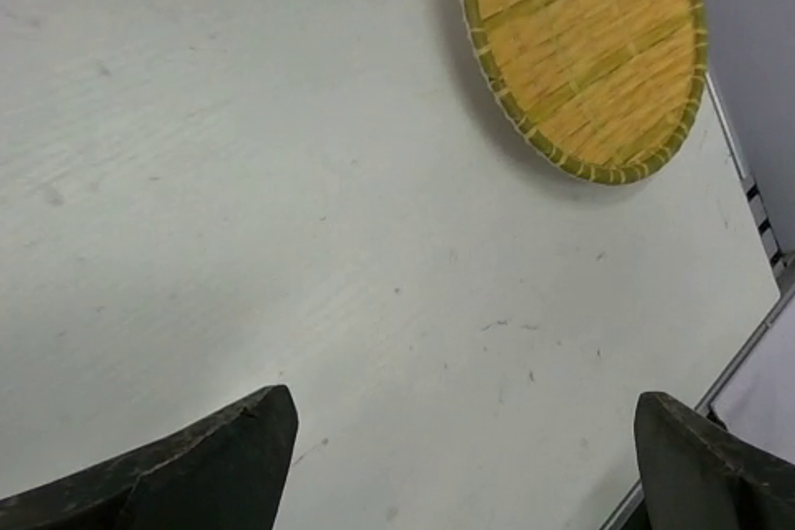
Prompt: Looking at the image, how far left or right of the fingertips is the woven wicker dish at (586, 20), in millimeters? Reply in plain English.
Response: Maybe 58 millimeters to the right.

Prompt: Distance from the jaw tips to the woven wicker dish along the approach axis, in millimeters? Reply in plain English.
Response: Around 266 millimeters forward.

